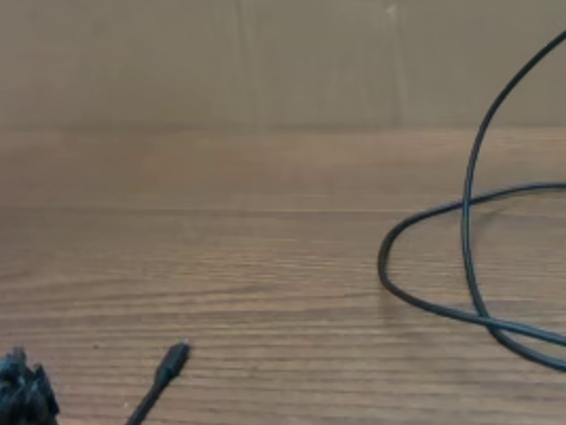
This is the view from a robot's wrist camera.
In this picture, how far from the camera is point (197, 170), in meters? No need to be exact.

0.64 meters

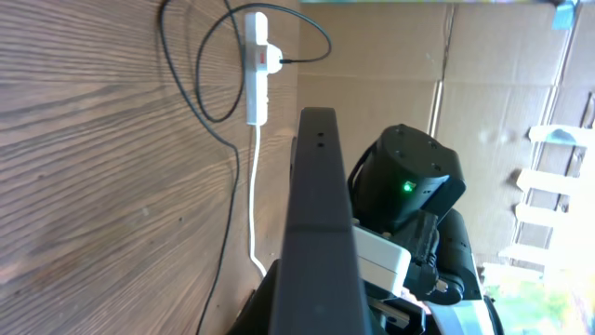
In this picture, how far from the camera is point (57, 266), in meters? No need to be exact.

0.24 meters

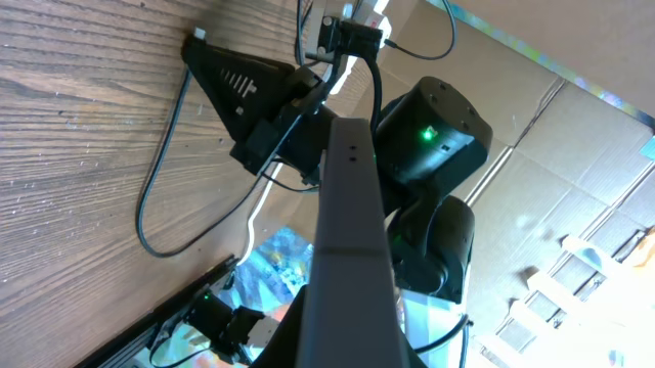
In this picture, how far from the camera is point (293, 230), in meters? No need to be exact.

1.16 meters

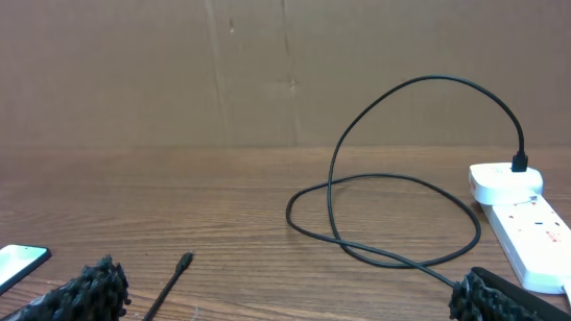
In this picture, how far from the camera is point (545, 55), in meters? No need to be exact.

0.49 meters

